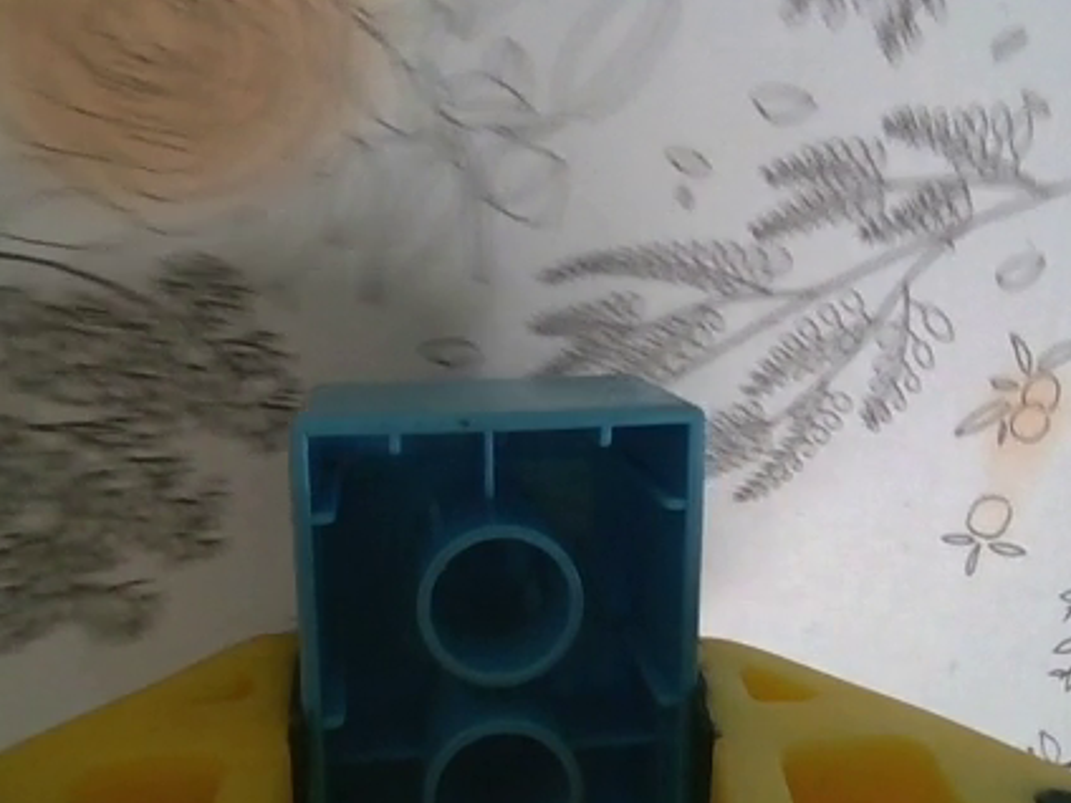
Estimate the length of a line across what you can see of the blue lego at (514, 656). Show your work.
Actual size ≈ 3.1 cm
Opposite edges: (301, 656), (695, 656)
Size in the image = 695 - 301 = 394 px
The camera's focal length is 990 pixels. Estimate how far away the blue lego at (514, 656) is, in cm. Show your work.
Distance = focal length * actual size / size in the image = 990 * 3.1 / 394 = 7.8 cm
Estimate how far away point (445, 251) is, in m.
0.110
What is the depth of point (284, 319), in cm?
10.8
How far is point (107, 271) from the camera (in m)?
0.105
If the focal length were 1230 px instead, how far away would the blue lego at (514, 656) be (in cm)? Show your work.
Distance = focal length * actual size / size in the image = 1230 * 3.1 / 394 = 9.7 cm
